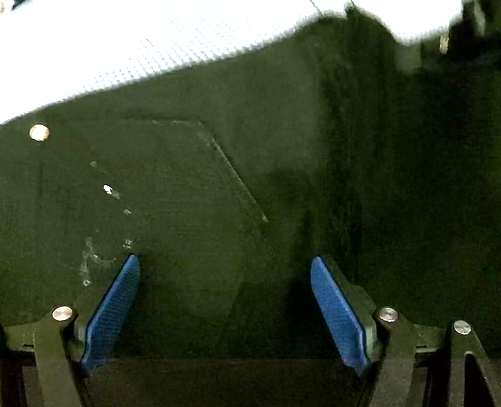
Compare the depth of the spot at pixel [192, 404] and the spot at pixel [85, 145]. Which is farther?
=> the spot at pixel [85, 145]
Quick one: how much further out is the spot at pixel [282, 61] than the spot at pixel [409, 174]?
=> ~2.2 cm
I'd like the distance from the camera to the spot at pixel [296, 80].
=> ~14.2 cm
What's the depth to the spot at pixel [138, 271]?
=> ~11.1 cm
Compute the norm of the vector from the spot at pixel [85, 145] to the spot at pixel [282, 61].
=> ~11.9 cm
